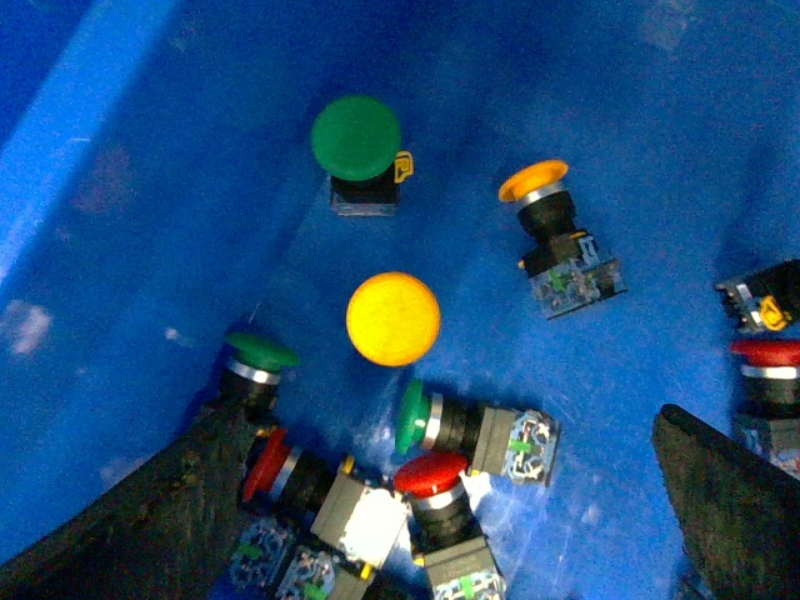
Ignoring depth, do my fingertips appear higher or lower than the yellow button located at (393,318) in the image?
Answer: In the image, the fingertips appear lower than the yellow button located at (393,318).
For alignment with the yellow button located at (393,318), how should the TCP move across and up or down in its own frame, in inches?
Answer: Move the gripper 0.4 in to the left and 1.4 in down.
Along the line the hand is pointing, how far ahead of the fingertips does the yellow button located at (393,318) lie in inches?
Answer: Around 3.7 in forward.
